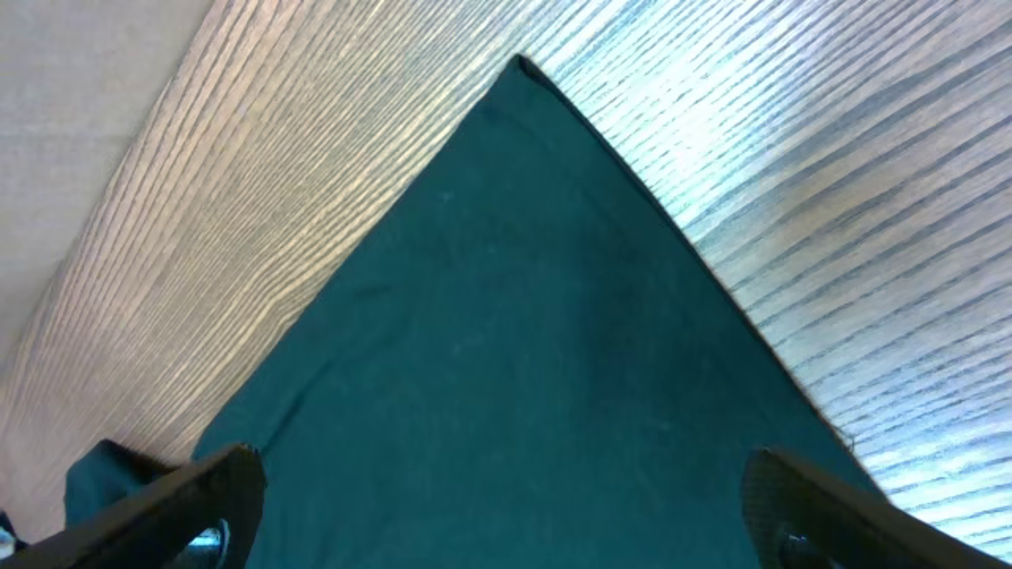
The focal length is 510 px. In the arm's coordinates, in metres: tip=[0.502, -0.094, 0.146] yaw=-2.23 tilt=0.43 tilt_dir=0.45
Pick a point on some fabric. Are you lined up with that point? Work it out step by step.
Fabric: pixel (517, 394)
Where the gripper would land: (631, 285)
Error right in the image ≈ -0.054 m
Error up in the image ≈ -0.064 m
Image right, in the arm's axes = (cos(yaw), sin(yaw)) = (cos(-2.23), sin(-2.23)) = (-0.612, -0.790)
Image up, in the arm's axes = (-sin(yaw), cos(yaw)) = (0.790, -0.612)
Move = error right * image right + error up * image up = -0.054 * (-0.612, -0.790) + (-0.064) * (0.790, -0.612) = (-0.018, 0.082) m
Target = tip + move = (0.502, -0.094) + (-0.018, 0.082) = (0.484, -0.012) m
Length of the move = sqrt((-0.018)^2 + 0.082^2) = 0.084 m
Lined up (within 0.02 m)? 0.084 >= 0.02, so no
